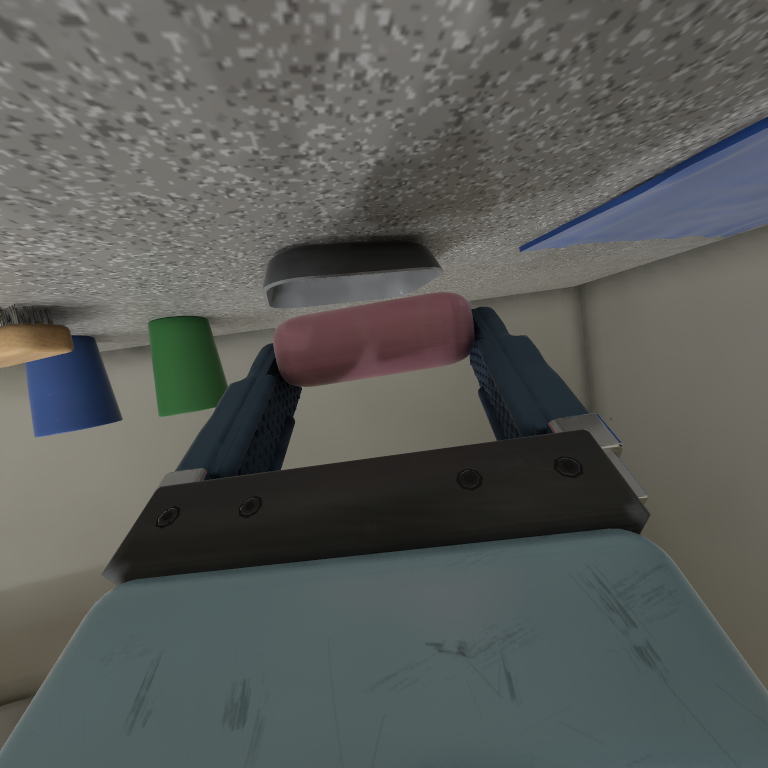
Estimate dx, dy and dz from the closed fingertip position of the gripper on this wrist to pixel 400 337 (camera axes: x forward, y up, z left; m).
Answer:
(-0.039, 0.001, -0.008)

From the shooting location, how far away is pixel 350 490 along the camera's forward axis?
0.207ft

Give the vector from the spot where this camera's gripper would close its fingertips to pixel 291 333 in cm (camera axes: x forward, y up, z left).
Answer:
(-3.6, 0.3, 3.1)

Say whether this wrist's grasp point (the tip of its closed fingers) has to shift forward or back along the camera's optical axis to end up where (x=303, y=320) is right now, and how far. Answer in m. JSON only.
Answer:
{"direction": "back", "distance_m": 0.033}

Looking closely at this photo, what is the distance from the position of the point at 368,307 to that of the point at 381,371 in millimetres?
24

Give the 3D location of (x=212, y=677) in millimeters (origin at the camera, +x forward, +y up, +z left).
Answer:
(42, -39, 23)

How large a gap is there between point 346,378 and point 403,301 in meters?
0.036

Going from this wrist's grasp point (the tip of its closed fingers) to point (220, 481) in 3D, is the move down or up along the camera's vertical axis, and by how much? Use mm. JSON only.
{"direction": "down", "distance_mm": 37}

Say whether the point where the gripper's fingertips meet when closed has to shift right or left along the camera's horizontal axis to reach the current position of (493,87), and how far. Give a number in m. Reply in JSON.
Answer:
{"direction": "right", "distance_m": 0.036}

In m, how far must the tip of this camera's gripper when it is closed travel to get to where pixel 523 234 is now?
0.175

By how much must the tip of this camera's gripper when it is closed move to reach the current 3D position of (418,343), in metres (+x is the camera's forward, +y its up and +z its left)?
(-0.039, -0.001, -0.015)

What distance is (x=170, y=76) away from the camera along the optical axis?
78 mm

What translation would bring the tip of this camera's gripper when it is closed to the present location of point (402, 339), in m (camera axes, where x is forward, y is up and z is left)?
(-0.039, 0.001, -0.009)

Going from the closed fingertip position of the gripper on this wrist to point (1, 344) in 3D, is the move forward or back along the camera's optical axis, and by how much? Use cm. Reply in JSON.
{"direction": "forward", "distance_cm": 6.3}

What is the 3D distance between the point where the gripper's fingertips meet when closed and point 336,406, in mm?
423

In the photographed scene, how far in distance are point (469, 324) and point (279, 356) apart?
2.87 inches

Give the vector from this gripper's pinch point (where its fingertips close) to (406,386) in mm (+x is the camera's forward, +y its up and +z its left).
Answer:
(432, -20, -43)

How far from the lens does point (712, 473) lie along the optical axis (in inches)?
18.15

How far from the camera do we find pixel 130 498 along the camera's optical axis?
0.514 m

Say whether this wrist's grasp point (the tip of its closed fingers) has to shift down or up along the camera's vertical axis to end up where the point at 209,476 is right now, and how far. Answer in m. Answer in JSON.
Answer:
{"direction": "down", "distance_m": 0.041}
